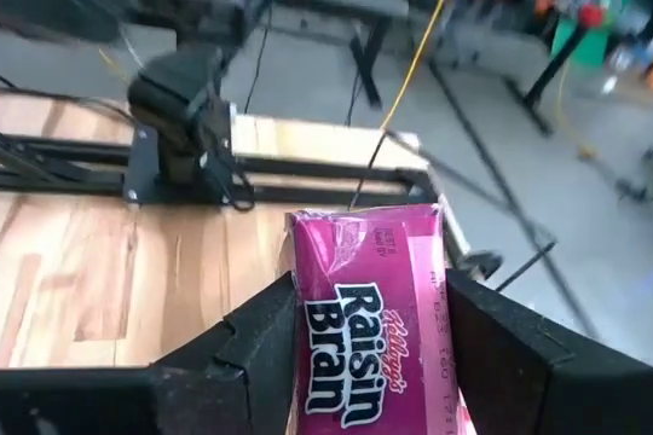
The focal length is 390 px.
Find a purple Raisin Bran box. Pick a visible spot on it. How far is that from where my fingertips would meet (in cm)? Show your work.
Where the fingertips would meet: pixel (378, 285), depth ≈ 10.9 cm
Purple Raisin Bran box: pixel (375, 364), depth ≈ 8.6 cm
Forward = object depth - fingertip depth = 8.6 - 10.9 = -2.3 cm
Right of the fingertips ≈ -0.3 cm
Down from the fingertips ≈ 1.4 cm
Straight-line distance = √(forward² + right² + down²) = √((-2.3)² + (-0.3)² + 1.4²) = 2.7 cm
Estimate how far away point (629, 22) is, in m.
2.417
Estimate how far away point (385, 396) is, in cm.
8.5
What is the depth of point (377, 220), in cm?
9.5
